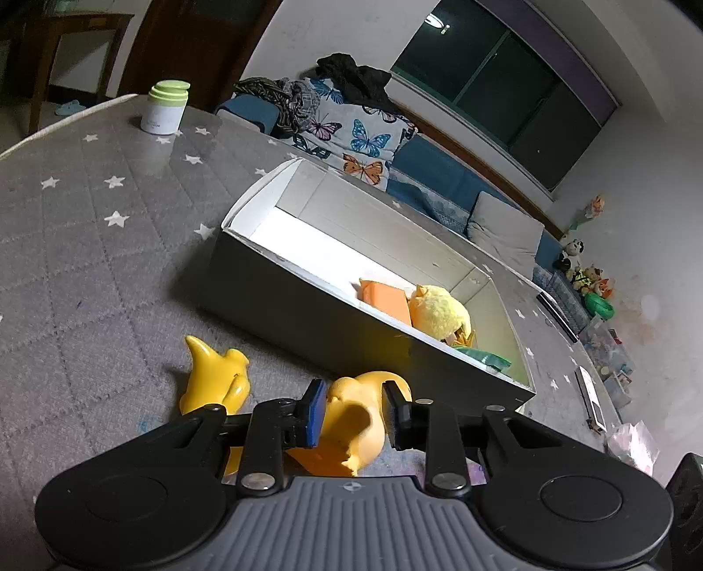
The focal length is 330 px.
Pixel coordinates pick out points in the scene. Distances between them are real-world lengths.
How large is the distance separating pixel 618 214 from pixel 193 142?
9.485 feet

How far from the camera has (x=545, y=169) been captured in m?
2.548

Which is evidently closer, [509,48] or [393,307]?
[393,307]

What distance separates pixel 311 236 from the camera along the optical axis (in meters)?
0.353

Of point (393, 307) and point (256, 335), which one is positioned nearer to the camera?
point (256, 335)

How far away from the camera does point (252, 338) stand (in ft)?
0.748

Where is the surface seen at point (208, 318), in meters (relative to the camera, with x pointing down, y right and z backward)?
(0.007, -0.104, -0.218)

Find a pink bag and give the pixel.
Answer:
(633, 444)

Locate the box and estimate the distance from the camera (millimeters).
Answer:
[308, 299], 196 millimeters

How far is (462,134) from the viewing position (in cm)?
220.3

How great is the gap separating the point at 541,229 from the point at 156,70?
293.9 cm

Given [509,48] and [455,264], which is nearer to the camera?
[455,264]

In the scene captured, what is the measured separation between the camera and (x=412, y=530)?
47mm

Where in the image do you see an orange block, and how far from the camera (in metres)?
[387,297], 0.305 metres

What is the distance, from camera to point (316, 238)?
35.5 centimetres

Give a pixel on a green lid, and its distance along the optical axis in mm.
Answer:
[171, 88], 317 mm

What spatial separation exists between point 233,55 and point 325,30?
61.3 centimetres

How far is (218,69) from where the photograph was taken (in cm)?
154.7

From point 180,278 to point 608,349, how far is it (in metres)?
2.229

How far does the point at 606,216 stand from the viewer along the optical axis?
2033 mm

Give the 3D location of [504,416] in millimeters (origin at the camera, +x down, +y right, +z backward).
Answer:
(33, 45, -88)

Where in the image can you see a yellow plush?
[440,312]
